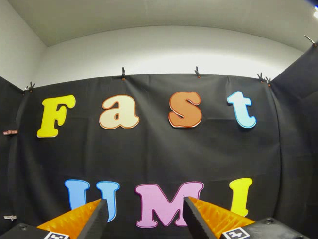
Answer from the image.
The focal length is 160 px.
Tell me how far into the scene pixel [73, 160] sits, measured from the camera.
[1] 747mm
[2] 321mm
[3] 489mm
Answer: 1
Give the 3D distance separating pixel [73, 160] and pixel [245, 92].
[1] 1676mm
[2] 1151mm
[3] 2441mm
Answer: 2
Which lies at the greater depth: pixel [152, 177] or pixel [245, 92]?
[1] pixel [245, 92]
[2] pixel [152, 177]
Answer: 1
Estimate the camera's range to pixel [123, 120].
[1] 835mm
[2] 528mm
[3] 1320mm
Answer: 1
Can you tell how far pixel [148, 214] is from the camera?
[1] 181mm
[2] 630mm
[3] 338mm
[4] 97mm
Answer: 2
